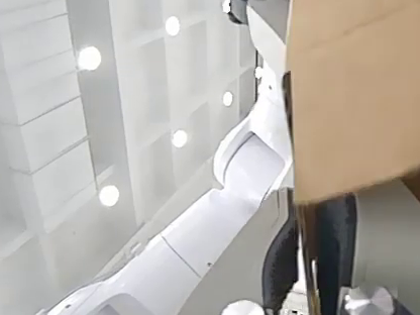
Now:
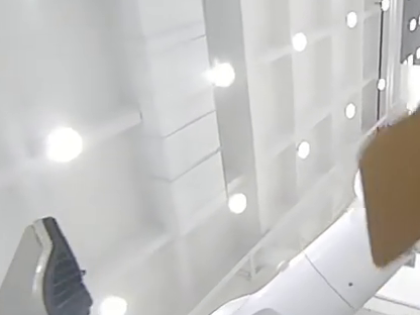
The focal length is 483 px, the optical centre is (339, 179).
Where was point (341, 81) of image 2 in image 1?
[218, 68]
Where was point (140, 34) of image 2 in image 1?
out of view
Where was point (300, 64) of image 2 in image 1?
[174, 49]
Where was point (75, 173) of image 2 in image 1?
out of view
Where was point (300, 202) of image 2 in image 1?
[177, 193]
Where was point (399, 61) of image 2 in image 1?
hidden
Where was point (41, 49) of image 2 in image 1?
out of view
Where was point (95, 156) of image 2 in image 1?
out of view
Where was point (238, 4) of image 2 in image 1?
out of view
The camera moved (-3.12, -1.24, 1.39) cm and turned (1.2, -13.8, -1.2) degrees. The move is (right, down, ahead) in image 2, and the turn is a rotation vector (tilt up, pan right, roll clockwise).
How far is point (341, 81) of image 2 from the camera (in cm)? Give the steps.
Same point in image 1: (218, 68)
Lens distortion: small
Without the rotation = (218, 68) rotated by (-1.2, 13.8, 1.2) degrees = (339, 81)
Disparity in x = 339 − 341 = -2 px, too small to triangulate
Depth ≈ 603.9 cm
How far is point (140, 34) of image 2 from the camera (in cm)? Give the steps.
Same point in image 1: out of view, so can't triangulate
Depth ≈ 397.6 cm
